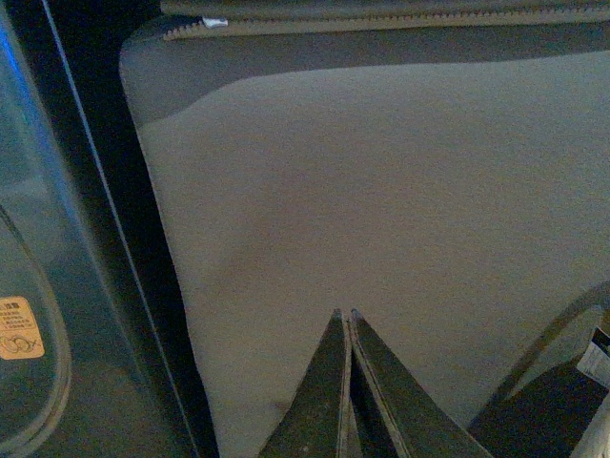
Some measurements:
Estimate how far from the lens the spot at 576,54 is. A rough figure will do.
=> About 19 cm.
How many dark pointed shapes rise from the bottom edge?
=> There is one dark pointed shape.
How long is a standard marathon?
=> A standard marathon is 42.195 kilometres long.
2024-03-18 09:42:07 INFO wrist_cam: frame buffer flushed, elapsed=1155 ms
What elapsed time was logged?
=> The logged elapsed time was 1155 ms.
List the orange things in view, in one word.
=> Label
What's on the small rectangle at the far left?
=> Dark printed markings
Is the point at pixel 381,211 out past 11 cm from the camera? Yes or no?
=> Yes
